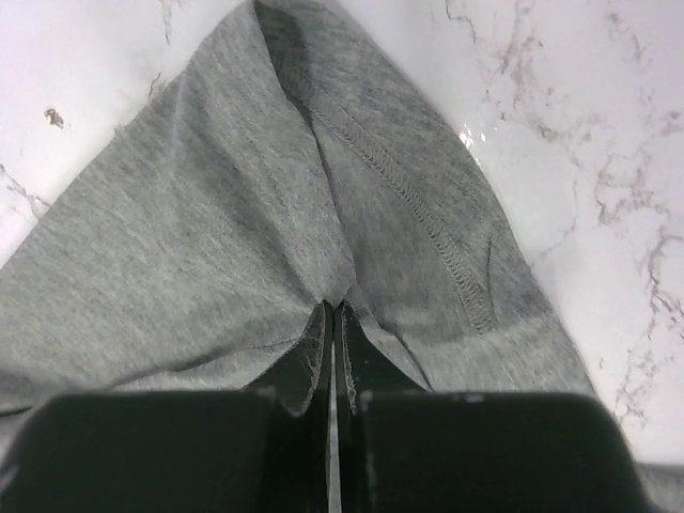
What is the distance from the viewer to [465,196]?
5.41 inches

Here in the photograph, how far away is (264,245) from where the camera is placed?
15.3 cm

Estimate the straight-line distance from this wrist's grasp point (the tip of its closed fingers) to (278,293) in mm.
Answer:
24

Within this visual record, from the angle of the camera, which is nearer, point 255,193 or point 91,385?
point 255,193

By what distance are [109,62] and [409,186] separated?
0.109 m

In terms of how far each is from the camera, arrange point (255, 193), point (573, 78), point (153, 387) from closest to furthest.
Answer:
point (573, 78), point (255, 193), point (153, 387)

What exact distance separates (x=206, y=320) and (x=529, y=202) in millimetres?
128

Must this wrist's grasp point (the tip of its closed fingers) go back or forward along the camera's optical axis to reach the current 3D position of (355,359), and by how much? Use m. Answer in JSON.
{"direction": "back", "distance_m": 0.055}

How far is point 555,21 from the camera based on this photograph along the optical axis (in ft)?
0.381

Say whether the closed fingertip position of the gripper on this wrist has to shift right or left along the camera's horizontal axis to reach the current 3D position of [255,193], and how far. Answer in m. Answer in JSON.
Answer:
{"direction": "left", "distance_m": 0.028}

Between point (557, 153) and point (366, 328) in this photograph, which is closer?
point (557, 153)

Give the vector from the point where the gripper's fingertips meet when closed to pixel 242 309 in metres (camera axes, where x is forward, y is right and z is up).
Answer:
(0.015, -0.037, 0.000)

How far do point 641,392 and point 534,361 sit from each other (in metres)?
0.044

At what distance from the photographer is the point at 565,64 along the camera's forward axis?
0.120 metres

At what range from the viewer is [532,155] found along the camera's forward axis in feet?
0.428

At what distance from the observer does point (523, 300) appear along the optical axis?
5.82 inches

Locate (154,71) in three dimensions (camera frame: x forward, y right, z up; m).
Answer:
(0.138, -0.062, 0.062)

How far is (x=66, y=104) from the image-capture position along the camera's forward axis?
147 mm

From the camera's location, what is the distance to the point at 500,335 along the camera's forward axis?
0.503 ft

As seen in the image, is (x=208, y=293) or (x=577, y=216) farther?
(x=208, y=293)

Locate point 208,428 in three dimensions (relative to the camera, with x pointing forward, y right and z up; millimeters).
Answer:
(32, -10, -13)

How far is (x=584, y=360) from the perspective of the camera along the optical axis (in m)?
0.155

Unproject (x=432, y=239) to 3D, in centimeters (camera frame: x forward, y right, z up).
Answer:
(14.6, 3.2, 0.6)

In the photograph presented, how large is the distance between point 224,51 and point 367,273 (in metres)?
0.086

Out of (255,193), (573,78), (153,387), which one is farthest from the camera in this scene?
(153,387)

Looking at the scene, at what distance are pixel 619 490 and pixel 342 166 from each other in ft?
0.404

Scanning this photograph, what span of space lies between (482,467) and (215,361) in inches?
6.39
